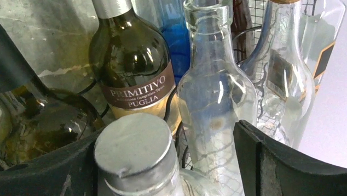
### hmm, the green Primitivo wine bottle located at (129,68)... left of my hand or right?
Left.

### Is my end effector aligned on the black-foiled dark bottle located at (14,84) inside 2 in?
No.

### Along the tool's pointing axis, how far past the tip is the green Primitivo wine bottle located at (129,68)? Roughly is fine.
0.06 m.

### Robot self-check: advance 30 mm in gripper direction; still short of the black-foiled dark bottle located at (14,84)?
No.

